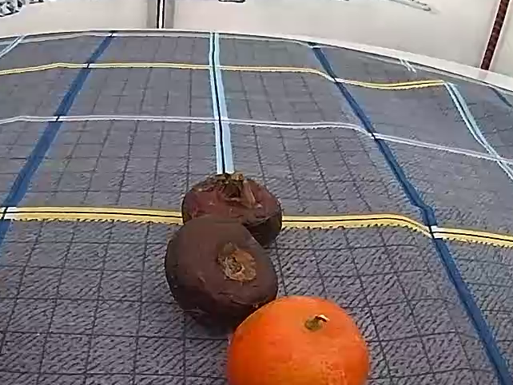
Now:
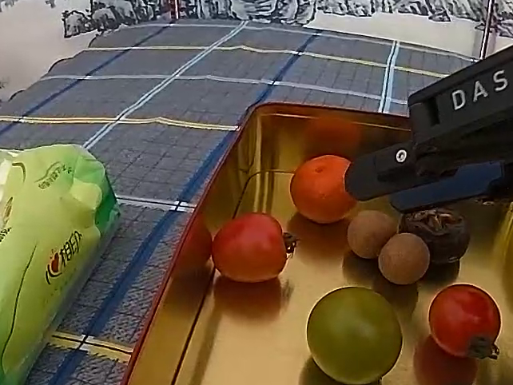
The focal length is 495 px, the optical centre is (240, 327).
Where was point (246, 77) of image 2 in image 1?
out of view
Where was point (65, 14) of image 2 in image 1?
out of view
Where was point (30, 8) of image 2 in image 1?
out of view
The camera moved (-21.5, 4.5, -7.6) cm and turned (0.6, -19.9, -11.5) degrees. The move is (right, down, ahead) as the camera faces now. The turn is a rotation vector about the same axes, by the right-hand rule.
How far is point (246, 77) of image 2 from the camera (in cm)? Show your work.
Match in image 1: out of view, so can't triangulate
Estimated depth ≈ 43.0 cm
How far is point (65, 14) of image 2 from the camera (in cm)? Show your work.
Match in image 1: out of view, so can't triangulate
Estimated depth ≈ 66.9 cm
